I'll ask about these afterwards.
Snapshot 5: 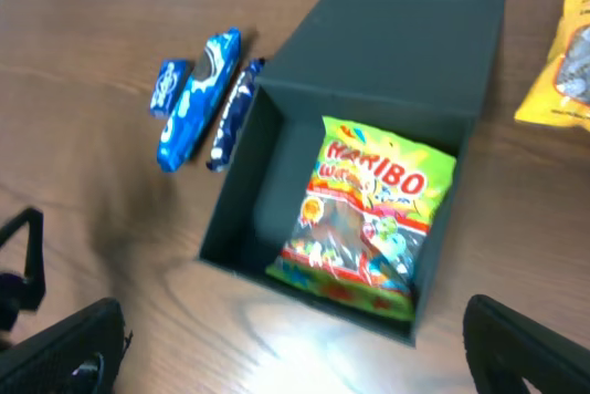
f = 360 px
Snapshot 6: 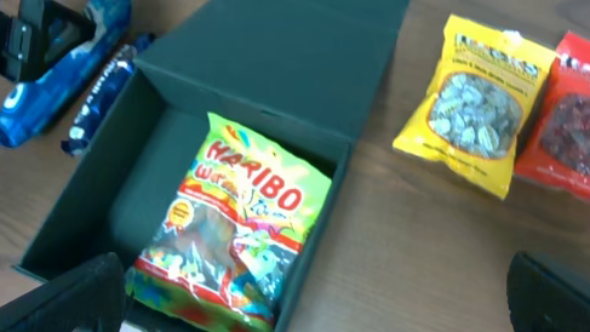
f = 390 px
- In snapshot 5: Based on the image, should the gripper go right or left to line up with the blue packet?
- Left.
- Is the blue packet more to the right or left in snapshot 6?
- Left.
